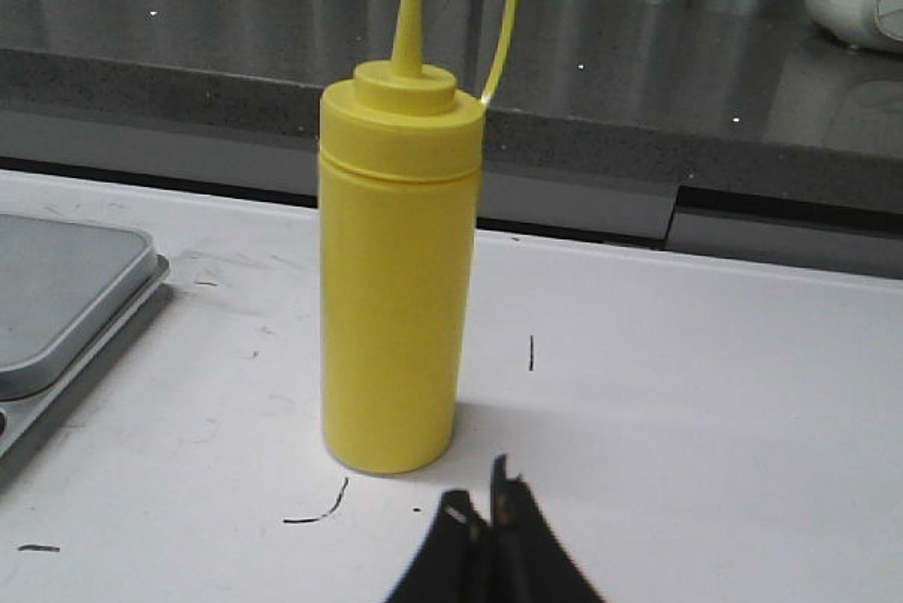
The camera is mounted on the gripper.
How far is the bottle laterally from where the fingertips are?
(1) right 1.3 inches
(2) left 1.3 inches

2

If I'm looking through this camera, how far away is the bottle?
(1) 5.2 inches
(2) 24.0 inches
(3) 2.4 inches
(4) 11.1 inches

4

